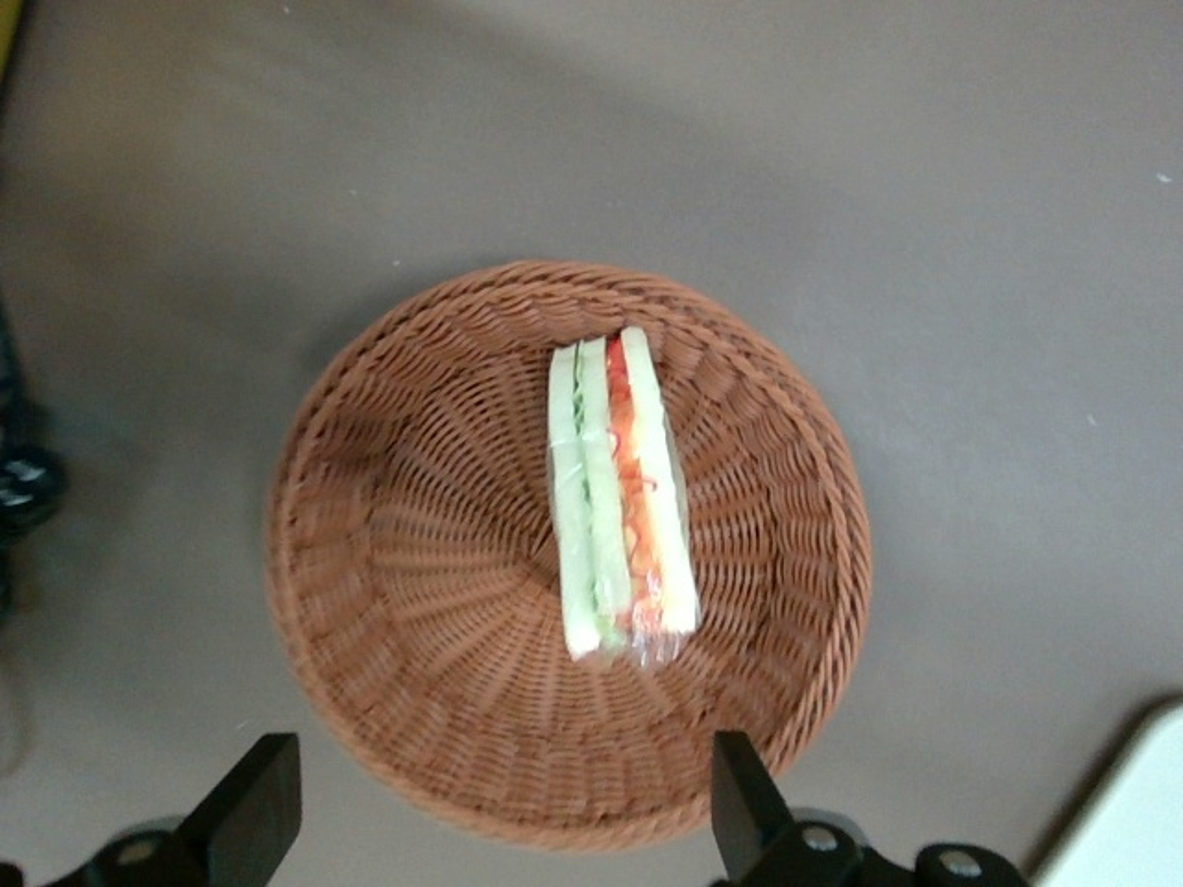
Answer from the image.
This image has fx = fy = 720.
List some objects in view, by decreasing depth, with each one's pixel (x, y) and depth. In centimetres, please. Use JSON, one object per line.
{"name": "brown wicker basket", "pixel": [414, 597], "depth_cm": 38.9}
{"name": "wrapped sandwich", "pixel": [618, 490], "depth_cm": 29.2}

